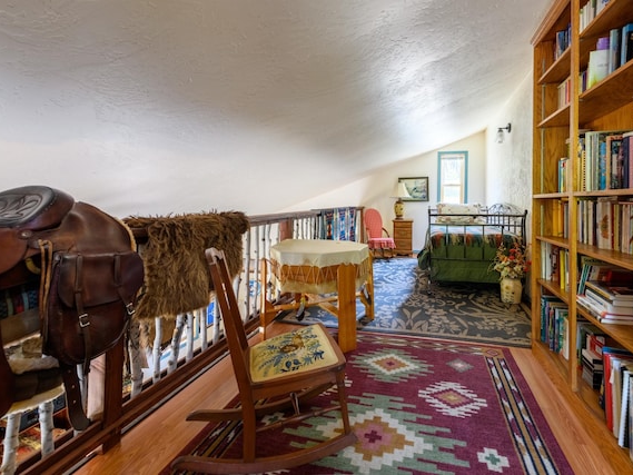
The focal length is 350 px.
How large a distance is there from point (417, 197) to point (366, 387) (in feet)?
19.4

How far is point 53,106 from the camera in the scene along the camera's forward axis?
4.76ft

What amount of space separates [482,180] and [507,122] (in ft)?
7.32

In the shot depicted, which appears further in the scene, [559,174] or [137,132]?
[559,174]

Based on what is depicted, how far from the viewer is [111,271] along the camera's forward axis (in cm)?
102

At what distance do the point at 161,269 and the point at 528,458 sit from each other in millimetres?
1746

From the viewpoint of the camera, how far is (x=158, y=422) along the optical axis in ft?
5.68

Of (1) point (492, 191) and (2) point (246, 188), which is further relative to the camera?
(1) point (492, 191)

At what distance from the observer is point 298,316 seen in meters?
3.22

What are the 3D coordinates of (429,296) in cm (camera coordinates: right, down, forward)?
(127, 66, 394)

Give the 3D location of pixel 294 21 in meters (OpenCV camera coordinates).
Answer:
(-0.10, -0.96, 1.55)

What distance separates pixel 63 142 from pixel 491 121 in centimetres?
642

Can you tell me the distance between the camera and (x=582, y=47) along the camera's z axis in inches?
72.5

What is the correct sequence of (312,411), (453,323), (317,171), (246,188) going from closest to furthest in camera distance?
(312,411) < (453,323) < (246,188) < (317,171)

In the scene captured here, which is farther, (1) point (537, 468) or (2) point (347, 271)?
(2) point (347, 271)

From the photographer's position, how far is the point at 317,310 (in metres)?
3.43

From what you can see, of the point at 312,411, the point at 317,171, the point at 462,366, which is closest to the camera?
the point at 312,411

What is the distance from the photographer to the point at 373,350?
8.24 feet

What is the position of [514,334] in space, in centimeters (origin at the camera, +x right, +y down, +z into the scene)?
(157, 77, 282)

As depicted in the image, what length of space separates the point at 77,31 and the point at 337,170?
4166 millimetres

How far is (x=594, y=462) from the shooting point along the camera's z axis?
144 centimetres

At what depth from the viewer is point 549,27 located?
2.21m

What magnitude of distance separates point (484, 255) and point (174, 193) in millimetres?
3318
